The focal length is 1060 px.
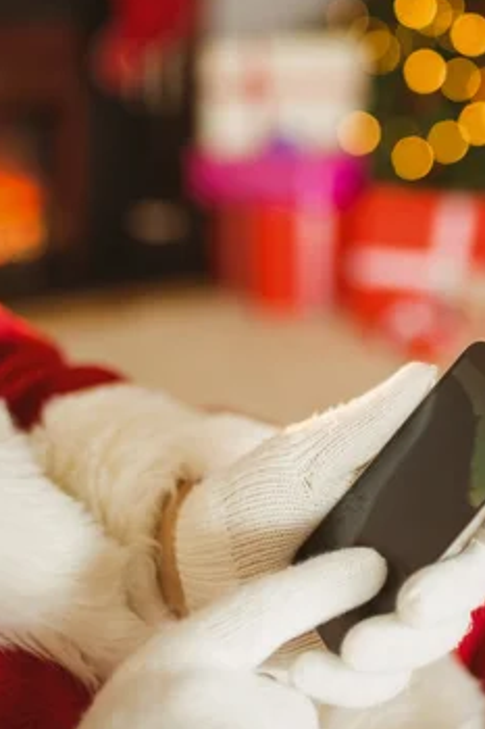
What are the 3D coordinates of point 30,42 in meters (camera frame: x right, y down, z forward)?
(-0.57, -0.86, 2.83)

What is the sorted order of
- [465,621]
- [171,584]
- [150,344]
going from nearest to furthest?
[465,621] < [171,584] < [150,344]

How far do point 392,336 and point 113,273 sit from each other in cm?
94

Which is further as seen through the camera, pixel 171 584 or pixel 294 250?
pixel 294 250

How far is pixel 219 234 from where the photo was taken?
10.3 feet

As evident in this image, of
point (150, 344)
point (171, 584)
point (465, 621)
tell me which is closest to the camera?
point (465, 621)

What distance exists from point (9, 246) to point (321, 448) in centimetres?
247

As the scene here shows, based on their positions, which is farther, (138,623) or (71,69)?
(71,69)

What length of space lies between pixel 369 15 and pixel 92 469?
8.13ft

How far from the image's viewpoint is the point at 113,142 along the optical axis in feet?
9.97

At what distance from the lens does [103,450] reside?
857 millimetres

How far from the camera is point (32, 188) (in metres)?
3.06

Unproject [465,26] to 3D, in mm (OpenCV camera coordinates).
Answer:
(593, -900, 2750)

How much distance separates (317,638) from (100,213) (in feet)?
8.25

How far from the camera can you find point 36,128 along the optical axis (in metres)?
3.00

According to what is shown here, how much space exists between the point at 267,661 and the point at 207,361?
1.93m

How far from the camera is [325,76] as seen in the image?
9.38 ft

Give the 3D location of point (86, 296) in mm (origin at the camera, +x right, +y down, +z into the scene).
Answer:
(-452, -198, 3105)

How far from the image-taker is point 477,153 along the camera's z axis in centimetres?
276

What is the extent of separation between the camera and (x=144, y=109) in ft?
9.90

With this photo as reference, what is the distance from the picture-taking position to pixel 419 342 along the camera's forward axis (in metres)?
2.56

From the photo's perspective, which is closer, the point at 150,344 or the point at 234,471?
the point at 234,471

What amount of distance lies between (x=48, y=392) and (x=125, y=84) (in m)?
2.14
